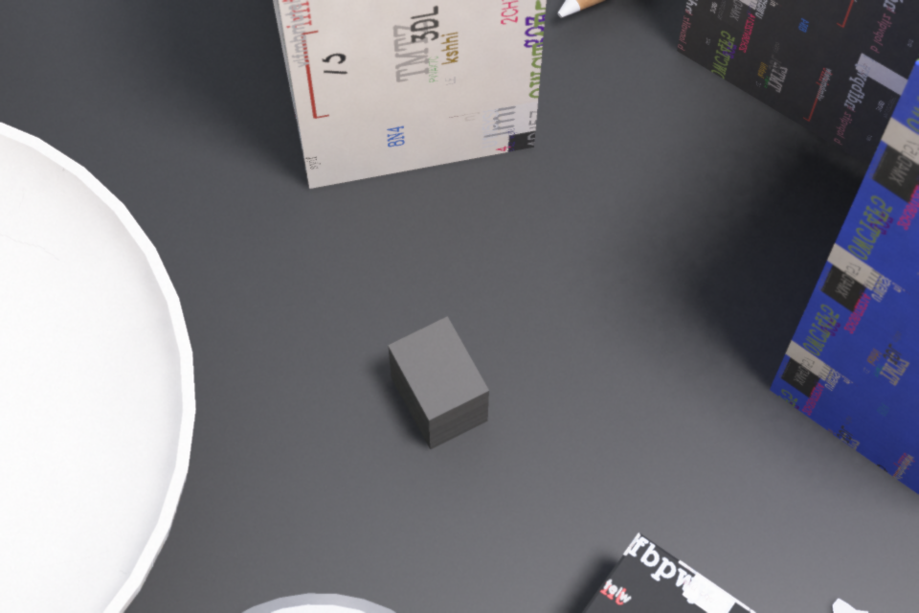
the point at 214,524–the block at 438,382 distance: 3.0 inches
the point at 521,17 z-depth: 20.4 inches
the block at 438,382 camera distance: 21.1 inches
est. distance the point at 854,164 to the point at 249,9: 7.6 inches
